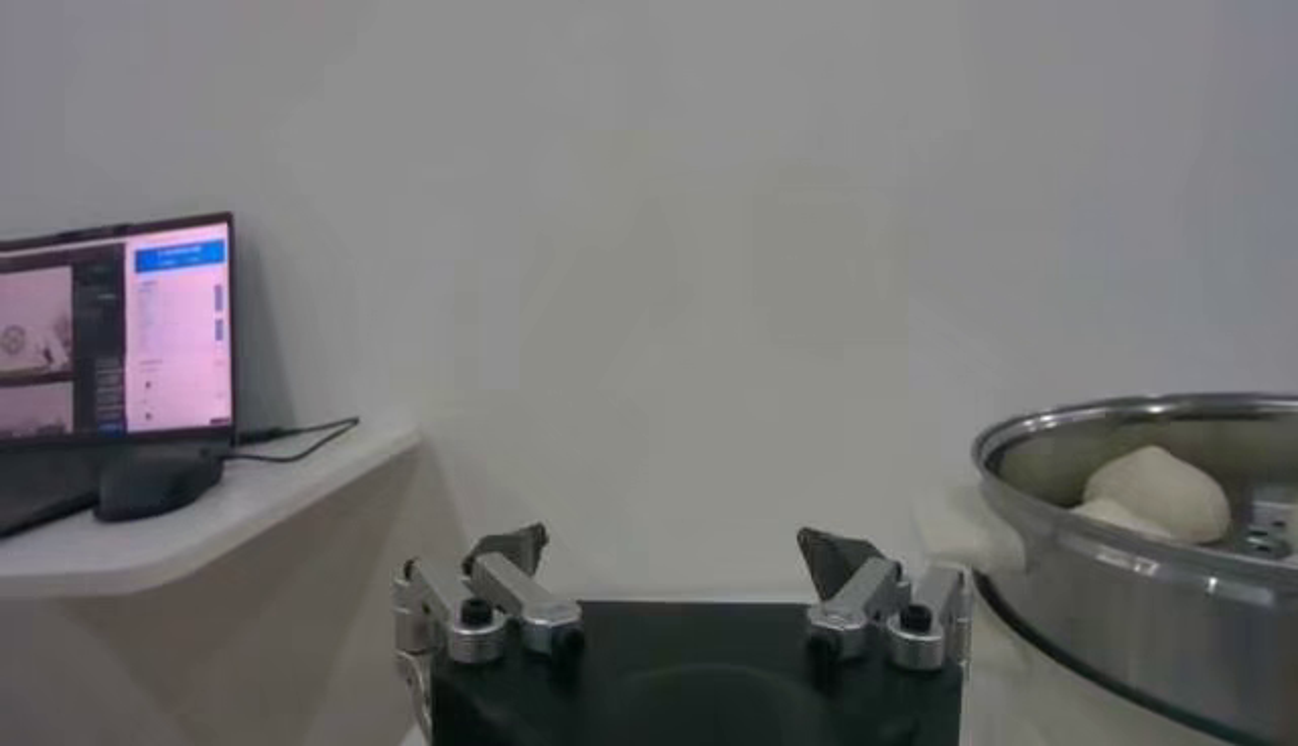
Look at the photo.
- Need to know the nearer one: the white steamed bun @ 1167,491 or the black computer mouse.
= white steamed bun
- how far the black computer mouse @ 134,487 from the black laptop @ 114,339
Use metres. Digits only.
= 0.343
